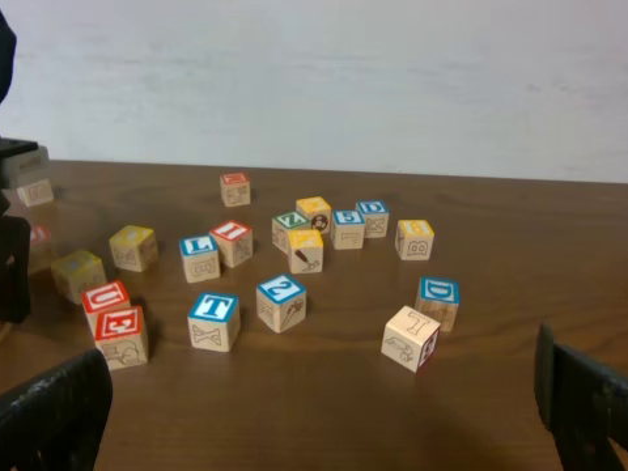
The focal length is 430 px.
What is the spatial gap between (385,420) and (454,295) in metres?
0.12

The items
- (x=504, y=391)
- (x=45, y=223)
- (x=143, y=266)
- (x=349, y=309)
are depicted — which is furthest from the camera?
(x=45, y=223)

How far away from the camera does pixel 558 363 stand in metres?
0.09

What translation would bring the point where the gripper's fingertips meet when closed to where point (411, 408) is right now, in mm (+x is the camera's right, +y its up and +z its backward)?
(65, -82, -190)

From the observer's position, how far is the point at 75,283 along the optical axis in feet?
1.14

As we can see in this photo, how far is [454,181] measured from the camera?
2.010 ft

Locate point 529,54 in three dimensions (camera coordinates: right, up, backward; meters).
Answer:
(0.281, 0.237, -0.546)

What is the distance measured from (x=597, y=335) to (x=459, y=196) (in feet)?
0.85

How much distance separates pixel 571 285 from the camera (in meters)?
0.41

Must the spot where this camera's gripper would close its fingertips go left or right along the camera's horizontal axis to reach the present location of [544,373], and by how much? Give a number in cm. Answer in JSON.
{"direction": "right", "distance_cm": 5.0}

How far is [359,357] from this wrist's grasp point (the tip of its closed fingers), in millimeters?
237

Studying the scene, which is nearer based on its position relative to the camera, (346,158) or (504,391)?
(504,391)

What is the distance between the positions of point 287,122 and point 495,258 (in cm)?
32.5

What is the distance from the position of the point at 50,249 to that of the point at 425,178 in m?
0.47

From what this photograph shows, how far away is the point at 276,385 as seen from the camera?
0.30m

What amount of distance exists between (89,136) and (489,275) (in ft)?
1.81

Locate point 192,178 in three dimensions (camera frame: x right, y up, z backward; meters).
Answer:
(-0.165, 0.078, -0.581)

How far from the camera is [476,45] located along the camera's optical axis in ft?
1.77

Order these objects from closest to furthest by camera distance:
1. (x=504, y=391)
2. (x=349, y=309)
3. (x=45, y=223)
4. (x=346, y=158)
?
(x=504, y=391), (x=349, y=309), (x=45, y=223), (x=346, y=158)

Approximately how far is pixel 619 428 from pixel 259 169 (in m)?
0.58

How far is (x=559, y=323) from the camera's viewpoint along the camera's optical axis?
1.193 feet

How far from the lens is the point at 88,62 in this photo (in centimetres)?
55.0

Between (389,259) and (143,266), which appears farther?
(389,259)

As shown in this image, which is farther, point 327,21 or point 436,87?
point 436,87

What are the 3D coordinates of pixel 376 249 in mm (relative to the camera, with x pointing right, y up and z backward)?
(66, -14, -449)

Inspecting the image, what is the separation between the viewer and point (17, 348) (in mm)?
314

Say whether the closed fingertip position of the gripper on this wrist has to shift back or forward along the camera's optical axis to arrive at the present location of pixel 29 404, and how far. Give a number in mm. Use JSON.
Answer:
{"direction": "back", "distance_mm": 24}
